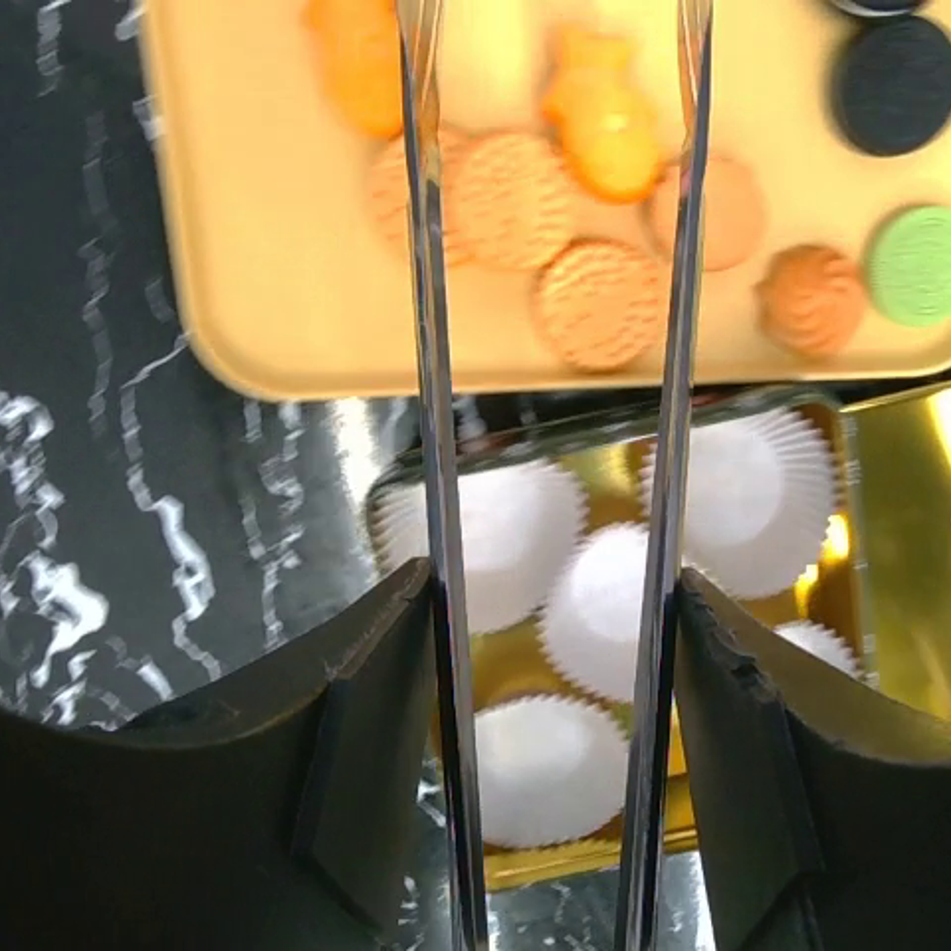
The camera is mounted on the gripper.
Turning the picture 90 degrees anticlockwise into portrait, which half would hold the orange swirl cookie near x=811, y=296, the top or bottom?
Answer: top
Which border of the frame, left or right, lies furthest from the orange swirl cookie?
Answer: left
